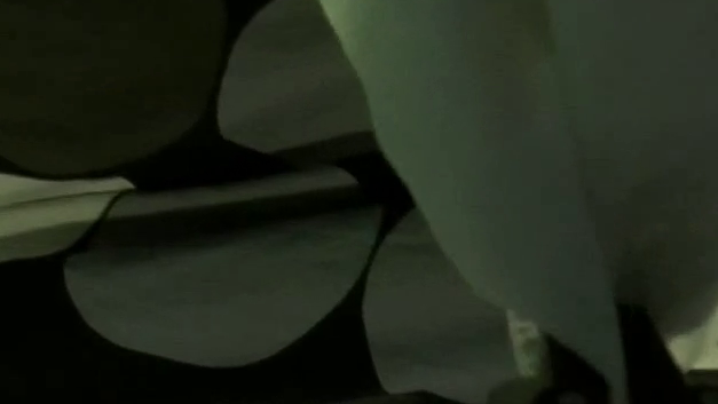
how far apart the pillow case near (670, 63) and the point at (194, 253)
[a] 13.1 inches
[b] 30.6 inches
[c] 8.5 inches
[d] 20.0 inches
c
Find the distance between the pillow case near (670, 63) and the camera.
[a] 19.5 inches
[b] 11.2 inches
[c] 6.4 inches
c
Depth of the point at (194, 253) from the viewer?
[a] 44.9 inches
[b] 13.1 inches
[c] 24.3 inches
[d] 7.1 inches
b
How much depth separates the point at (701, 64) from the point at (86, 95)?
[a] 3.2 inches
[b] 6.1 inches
b
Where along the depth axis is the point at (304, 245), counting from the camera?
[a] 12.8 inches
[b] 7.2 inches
a
